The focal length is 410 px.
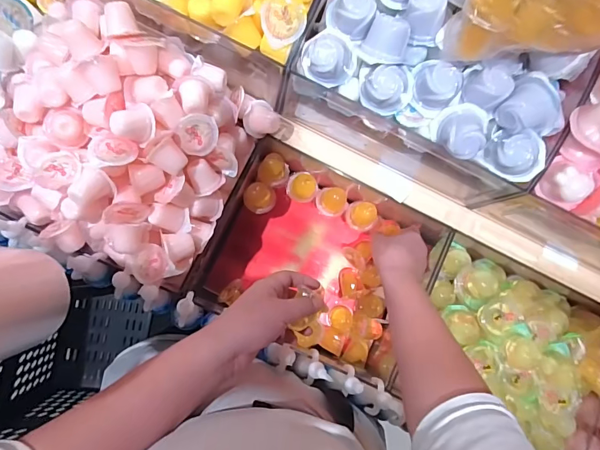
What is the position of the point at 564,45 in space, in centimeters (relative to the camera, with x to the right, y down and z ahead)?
(24.8, -16.8, 38.2)

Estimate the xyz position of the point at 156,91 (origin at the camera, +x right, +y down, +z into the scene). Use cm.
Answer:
(-16.4, -15.3, 46.6)

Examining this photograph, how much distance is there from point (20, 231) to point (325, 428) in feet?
1.397

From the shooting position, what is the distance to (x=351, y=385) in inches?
20.12

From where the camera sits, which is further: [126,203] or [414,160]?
[414,160]

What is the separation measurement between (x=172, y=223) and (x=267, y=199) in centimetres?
15.3

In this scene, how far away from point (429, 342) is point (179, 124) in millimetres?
372

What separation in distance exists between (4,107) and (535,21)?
56.3 cm

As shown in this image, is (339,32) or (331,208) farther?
(331,208)

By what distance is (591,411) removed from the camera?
0.600 m

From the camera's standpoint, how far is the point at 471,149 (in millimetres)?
424

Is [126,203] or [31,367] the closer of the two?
[126,203]

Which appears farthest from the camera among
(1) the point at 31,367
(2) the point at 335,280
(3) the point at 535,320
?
(1) the point at 31,367

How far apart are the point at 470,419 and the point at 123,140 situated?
44.9 cm

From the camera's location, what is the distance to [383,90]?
416 mm

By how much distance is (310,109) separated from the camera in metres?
0.570

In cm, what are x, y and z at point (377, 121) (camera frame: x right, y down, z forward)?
(9.1, -12.2, 48.0)

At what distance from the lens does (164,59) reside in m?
0.477

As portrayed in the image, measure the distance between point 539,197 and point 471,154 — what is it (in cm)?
11.8

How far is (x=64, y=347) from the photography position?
50.76 inches

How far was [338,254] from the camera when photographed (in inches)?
26.38

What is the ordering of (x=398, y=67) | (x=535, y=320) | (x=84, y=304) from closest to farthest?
(x=398, y=67), (x=535, y=320), (x=84, y=304)

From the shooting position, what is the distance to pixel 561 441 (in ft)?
1.935
